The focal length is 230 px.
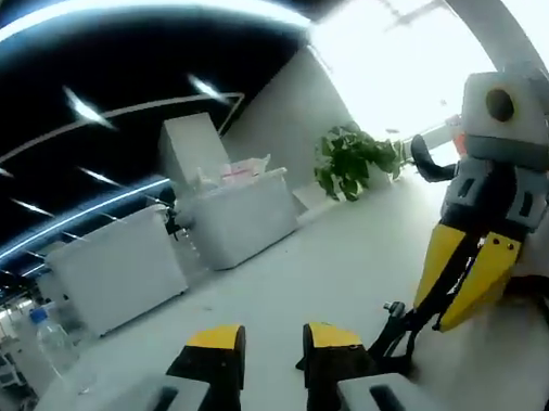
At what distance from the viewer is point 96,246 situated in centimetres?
47.6

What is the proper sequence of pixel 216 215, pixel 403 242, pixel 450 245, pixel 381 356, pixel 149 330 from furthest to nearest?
pixel 216 215, pixel 149 330, pixel 403 242, pixel 381 356, pixel 450 245

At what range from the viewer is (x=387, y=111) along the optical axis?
2105mm

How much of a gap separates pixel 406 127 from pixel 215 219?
223.5 centimetres

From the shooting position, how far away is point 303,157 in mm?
3132

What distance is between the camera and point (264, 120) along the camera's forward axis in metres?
3.44

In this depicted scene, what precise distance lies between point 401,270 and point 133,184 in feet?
15.53

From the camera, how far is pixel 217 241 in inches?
26.81

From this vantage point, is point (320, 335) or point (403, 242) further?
point (403, 242)

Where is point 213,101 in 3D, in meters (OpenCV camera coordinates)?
(-0.930, -1.591, 3.150)

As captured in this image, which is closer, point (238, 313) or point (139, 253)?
point (238, 313)

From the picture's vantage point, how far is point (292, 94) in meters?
2.90

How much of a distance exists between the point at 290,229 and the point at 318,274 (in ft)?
1.66

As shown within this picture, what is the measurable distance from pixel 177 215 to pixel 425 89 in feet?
7.89

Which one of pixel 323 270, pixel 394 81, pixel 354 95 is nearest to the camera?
pixel 323 270

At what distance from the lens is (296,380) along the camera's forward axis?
0.14m

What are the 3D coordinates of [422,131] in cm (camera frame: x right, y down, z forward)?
(151.0, -77.0, 190.2)

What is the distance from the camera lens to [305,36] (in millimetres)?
2402

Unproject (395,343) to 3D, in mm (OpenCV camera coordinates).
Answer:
(82, 92, 118)

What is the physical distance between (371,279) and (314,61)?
9.722 ft

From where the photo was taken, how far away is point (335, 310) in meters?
0.22

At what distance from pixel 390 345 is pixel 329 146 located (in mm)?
909

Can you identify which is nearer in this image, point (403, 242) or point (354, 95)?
point (403, 242)
